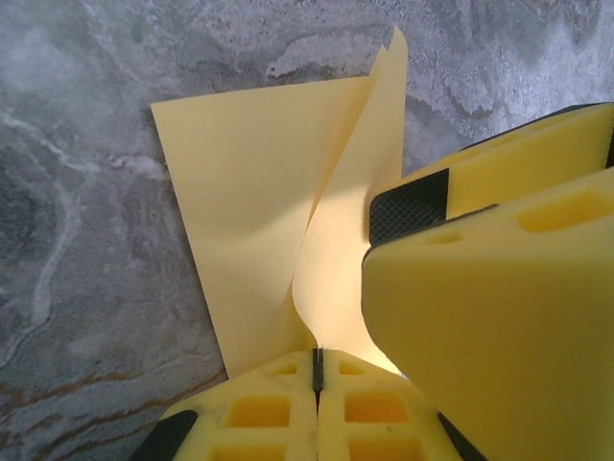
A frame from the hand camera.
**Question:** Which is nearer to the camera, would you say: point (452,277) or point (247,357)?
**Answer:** point (452,277)

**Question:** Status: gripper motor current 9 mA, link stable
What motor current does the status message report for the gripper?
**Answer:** The gripper motor current is reported as 9 mA.

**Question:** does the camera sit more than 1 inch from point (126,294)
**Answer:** yes

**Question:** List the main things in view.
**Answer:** Yellow paper, yellow gripper parts, grey marbled surface

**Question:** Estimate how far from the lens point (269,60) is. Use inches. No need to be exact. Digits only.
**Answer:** 3

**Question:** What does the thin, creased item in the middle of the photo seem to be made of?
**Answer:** Paper

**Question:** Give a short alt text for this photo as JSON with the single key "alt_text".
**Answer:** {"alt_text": "Yellow gripper fingers at a folded piece of pale yellow paper on a grey marbled surface"}

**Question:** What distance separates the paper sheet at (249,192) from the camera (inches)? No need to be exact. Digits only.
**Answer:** 3

